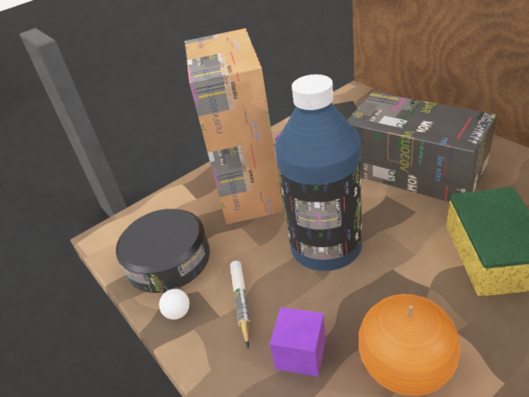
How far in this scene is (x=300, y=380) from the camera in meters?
0.367

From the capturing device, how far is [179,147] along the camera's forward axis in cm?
202.0

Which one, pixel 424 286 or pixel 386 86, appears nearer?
pixel 424 286

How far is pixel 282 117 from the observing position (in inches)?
82.28

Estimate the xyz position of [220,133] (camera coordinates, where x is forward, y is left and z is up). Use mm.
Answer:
(441, 40, 59)

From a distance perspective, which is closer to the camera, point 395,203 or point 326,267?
point 326,267

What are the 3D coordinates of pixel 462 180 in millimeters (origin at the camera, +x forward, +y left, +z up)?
(464, -188, 17)

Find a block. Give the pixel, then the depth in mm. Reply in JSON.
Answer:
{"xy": [298, 341], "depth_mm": 354}

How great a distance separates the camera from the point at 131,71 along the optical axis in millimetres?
2683

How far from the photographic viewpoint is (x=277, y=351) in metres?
0.359

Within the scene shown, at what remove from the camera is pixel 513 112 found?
20.88 inches

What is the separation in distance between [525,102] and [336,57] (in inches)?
80.14

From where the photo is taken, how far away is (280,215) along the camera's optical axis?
0.510 metres

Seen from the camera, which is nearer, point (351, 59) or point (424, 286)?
point (424, 286)

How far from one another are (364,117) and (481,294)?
210 mm

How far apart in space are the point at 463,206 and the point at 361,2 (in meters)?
0.330

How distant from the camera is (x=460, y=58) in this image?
1.802 ft

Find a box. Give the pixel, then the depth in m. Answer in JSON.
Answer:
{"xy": [235, 123], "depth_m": 0.437}

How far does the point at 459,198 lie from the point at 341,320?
0.152m
